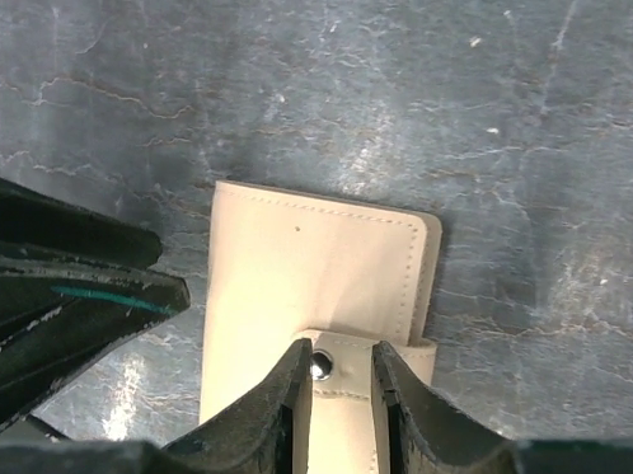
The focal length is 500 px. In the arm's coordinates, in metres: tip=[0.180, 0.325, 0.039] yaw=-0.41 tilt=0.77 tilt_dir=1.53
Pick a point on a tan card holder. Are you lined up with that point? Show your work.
Tan card holder: at (331, 272)
Where the gripper would land if lowered vertically: (350, 344)
Gap right in the picture ≈ -0.006 m
Gap up in the picture ≈ 0.022 m
Picture right, in the arm's axes = (cos(yaw), sin(yaw)) = (cos(-0.41), sin(-0.41)) = (0.917, -0.399)
Picture up, in the arm's axes = (-sin(yaw), cos(yaw)) = (0.399, 0.917)
Move = gap right × picture right + gap up × picture up = -0.006 × (0.917, -0.399) + 0.022 × (0.399, 0.917) = (0.003, 0.023) m
Goal = tip + move = (0.180, 0.325) + (0.003, 0.023) = (0.183, 0.348) m
Distance to move = √(0.003² + 0.023²) = 0.023 m
Lined up (within 0.02 m)? 0.023 ≥ 0.02, so no
